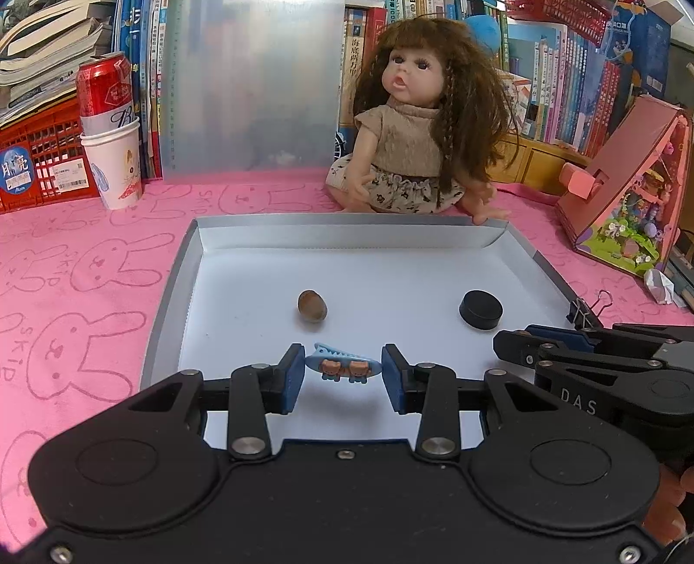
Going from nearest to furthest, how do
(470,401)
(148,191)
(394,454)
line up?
(394,454) < (470,401) < (148,191)

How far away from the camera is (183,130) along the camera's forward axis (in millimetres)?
339

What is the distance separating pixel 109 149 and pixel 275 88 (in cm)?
21.0

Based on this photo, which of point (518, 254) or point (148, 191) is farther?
point (148, 191)

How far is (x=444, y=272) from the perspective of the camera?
273 millimetres

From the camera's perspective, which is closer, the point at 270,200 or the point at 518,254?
the point at 518,254

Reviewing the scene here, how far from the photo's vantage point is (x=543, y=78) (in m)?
0.376

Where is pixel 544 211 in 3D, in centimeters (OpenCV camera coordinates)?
(30.9, -9.7, 42.9)

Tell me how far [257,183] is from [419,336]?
27.6 centimetres

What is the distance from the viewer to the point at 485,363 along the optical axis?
0.655ft

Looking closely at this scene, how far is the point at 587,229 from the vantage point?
0.321 meters

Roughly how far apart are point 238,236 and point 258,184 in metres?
0.145

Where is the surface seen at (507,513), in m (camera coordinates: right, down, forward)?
(0.027, 0.040, 0.038)

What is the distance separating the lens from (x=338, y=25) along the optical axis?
30.9cm

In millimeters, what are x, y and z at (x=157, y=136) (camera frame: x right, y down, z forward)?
(-237, -173, 331)

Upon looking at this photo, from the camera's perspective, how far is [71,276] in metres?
0.215

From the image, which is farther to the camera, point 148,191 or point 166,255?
point 148,191

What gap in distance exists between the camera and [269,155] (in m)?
0.384

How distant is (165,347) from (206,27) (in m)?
0.369

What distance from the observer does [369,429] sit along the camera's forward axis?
0.523ft

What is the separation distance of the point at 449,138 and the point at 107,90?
36.7cm

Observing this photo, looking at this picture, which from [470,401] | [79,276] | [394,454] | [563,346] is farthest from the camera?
[79,276]

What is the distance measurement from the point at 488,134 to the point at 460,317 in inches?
7.87
